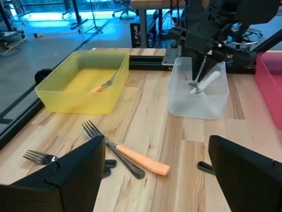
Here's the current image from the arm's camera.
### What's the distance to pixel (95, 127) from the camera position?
The depth is 430 millimetres.

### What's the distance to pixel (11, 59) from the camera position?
The depth is 3060 millimetres.

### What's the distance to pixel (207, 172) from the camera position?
The depth is 334 millimetres.

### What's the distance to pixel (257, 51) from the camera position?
The depth is 559 millimetres.

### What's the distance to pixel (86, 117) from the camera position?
The depth is 476 millimetres.

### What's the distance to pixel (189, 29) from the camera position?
The depth is 372 millimetres.

